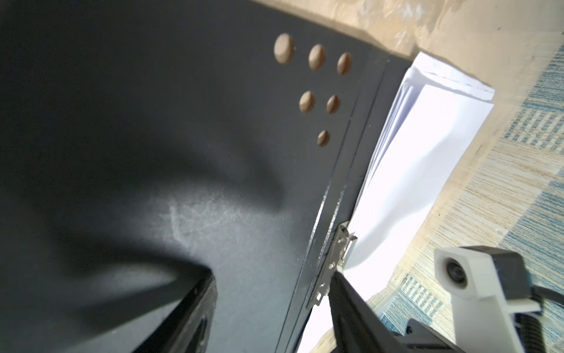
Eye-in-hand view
Operator: Report the distance the metal clip seen at (338, 254) lies ahead of the fingertips along the gripper's heading. [mm]
Robot: It's 44 mm.
Operator: How far laterally do the gripper fingers have to travel to be aligned with the metal clip seen at (338, 254) in mm?
Robot: Just about 50 mm right.
